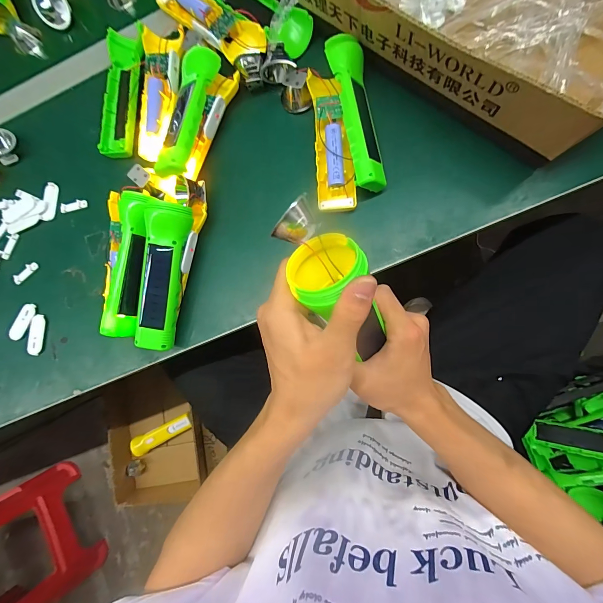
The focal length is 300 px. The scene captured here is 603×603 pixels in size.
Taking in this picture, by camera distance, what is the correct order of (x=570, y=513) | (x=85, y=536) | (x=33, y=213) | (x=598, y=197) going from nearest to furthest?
(x=570, y=513) < (x=33, y=213) < (x=598, y=197) < (x=85, y=536)

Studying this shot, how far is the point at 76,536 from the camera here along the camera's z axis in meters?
1.128

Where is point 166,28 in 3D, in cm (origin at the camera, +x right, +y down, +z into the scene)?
(-17.4, -35.2, 38.8)

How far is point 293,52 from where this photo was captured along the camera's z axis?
0.368 m

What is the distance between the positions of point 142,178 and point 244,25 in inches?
8.79

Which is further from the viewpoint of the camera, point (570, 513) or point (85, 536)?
point (85, 536)

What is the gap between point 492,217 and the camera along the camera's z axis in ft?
1.069

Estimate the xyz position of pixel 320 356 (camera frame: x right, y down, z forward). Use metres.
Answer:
(0.012, 0.034, 0.192)

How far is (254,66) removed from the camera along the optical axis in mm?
348

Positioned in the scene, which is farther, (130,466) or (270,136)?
(130,466)

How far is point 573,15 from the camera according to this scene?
0.288 meters

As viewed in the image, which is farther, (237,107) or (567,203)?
(567,203)

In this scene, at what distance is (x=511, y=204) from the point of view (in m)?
0.326

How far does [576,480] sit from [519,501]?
329 mm

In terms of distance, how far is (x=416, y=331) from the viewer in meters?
0.242

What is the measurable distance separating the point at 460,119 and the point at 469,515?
39.8 cm

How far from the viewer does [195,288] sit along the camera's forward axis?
0.363m

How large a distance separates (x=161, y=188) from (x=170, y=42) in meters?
0.181

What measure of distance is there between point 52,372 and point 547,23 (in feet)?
2.224

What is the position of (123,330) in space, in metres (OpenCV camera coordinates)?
(-0.201, 0.032, 0.343)

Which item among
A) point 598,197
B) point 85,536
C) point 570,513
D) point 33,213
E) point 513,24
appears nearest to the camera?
point 570,513

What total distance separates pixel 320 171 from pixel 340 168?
0.084ft

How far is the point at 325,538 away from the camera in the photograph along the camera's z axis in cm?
21.2
